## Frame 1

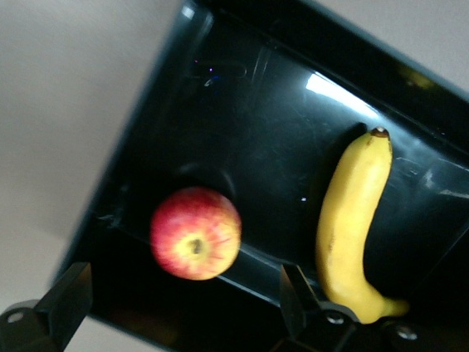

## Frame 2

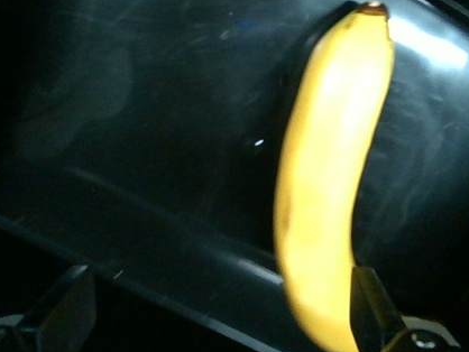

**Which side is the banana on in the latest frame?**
right

